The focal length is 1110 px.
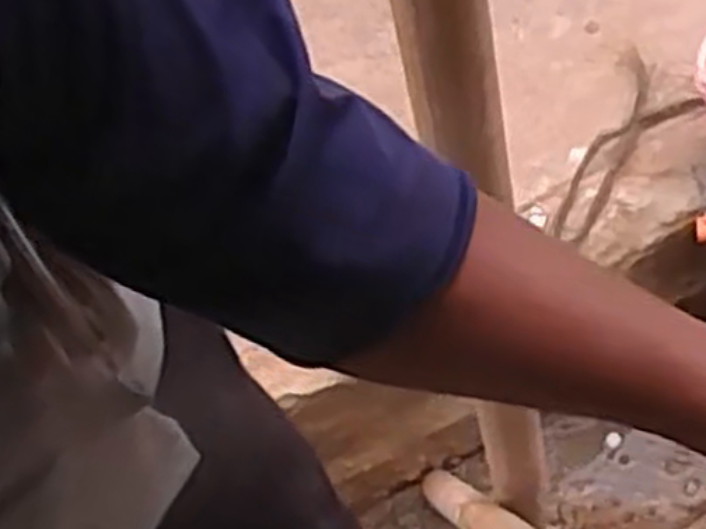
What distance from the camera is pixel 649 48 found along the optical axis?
1.901 metres

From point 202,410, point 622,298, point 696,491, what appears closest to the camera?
point 622,298

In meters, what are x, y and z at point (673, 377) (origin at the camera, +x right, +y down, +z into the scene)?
(0.116, 0.041, 0.393)

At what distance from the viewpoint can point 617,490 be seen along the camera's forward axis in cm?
178.3

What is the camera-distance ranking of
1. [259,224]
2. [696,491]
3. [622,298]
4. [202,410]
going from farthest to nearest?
[696,491] > [202,410] > [622,298] > [259,224]

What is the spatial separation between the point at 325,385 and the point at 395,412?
12.9 cm

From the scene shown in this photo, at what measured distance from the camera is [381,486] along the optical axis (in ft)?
5.972

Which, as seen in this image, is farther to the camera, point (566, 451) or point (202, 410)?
point (566, 451)

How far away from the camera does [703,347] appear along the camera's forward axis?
396 mm

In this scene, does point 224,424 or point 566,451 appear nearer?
point 224,424

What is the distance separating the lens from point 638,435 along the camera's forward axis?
1.825 meters

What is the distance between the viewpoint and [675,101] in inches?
70.65

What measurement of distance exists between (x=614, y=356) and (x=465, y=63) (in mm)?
382

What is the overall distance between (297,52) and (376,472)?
1461 mm

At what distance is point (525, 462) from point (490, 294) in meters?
1.073

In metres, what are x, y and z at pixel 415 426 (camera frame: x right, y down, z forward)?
(0.097, 0.247, 1.693)

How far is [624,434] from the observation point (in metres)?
1.846

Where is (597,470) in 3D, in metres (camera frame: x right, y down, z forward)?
(0.403, 0.340, 1.799)

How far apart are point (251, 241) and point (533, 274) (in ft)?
0.339

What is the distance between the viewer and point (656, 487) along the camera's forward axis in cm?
177.2

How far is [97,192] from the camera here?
35.2 centimetres

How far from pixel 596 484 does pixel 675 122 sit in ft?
1.990
